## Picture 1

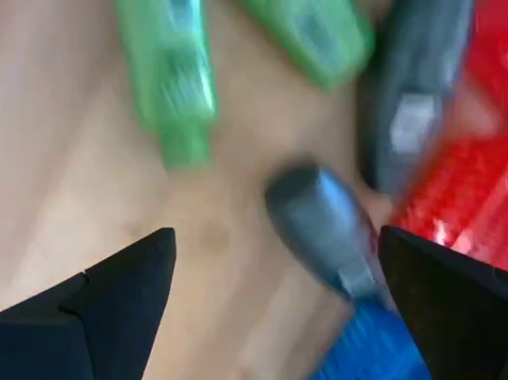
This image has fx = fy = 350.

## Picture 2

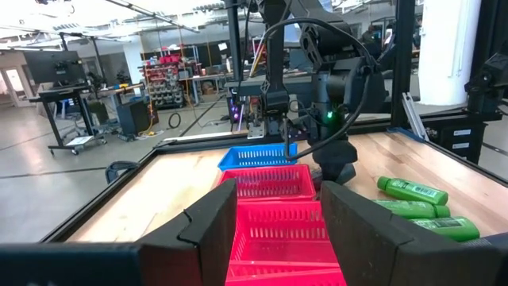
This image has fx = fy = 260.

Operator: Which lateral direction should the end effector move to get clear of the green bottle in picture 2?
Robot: left
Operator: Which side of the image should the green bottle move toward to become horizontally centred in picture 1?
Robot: right
